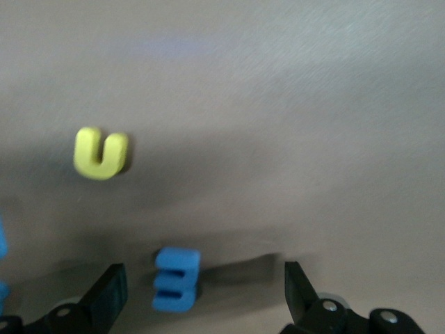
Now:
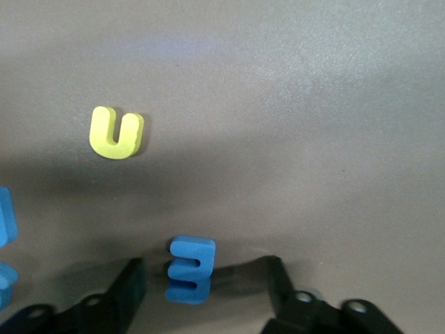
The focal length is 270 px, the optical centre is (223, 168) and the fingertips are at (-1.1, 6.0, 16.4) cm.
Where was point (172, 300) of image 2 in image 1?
[158, 308]
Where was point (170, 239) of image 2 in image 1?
[157, 248]
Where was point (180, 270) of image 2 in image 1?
[164, 282]
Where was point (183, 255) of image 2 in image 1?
[167, 268]
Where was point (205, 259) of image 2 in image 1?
[189, 271]
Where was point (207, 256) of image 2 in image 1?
[191, 268]
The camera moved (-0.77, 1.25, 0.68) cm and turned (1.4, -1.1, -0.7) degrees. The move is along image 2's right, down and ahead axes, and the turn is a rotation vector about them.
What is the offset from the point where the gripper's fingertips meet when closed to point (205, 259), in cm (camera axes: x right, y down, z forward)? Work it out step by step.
Match in image 1: (189, 271)
Lens distortion: small
Without the rotation = (189, 271) rotated by (-1.4, 1.1, 0.7) degrees = (193, 278)
Parallax in y = 278 − 259 = 19 px
Pixels from centre = 278 − 168 = 110 px
Depth = (focal length × move down − pixels from centre × move ahead) ÷ parallax = (270 × 1.25 − 110 × 0.68) ÷ 19 = (337.5 − 74.8) ÷ 19 = 262.7 ÷ 19 = 13.8 cm
Right of the camera = (x − centre x) × depth ÷ focal length = (205 − 223) × 13.8 ÷ 270 = -0.9 cm
Down from the camera = (y − centre y) × depth ÷ focal length = (259 − 168) × 13.8 ÷ 270 = 4.7 cm
Offset = (right, down, depth) − fingertips = (-0.9, 4.7, 13.8) − (-1.1, 6.0, 16.4) = (0.2, -1.3, -2.6) cm
Would closing now pinch that exact spot? maybe
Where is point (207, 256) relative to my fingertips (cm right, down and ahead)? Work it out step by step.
Match in image 1: (191, 268)
Lens distortion: small
Without the rotation = (191, 268) rotated by (-1.4, 1.1, 0.7) degrees = (195, 275)
Parallax in y = 275 − 256 = 19 px
Pixels from centre = 275 − 168 = 107 px
Depth = (focal length × move down − pixels from centre × move ahead) ÷ parallax = (270 × 1.25 − 107 × 0.68) ÷ 19 = (337.5 − 72.76) ÷ 19 = 264.74 ÷ 19 = 13.9 cm
Right of the camera = (x − centre x) × depth ÷ focal length = (207 − 223) × 13.9 ÷ 270 = -0.8 cm
Down from the camera = (y − centre y) × depth ÷ focal length = (256 − 168) × 13.9 ÷ 270 = 4.5 cm
Offset = (right, down, depth) − fingertips = (-0.8, 4.5, 13.9) − (-1.1, 6.0, 16.4) = (0.3, -1.5, -2.5) cm
Would closing now pinch that exact spot? maybe
